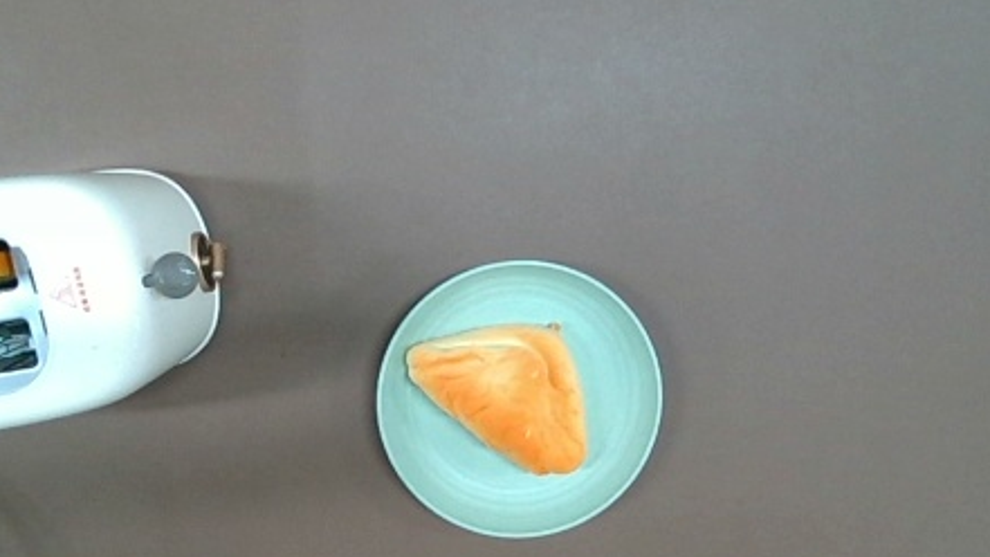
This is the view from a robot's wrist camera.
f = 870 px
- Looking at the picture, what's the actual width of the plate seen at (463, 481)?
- 0.201 m
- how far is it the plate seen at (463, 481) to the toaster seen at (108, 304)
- 0.285 m
